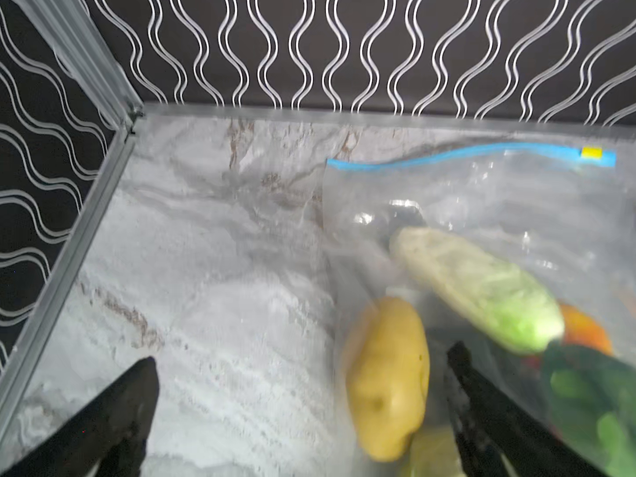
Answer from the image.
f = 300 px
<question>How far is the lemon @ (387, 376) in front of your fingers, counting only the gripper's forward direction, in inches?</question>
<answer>~2.2 inches</answer>
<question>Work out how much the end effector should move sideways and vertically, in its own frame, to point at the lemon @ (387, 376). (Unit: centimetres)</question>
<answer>5.4 centimetres to the right and 7.9 centimetres down</answer>
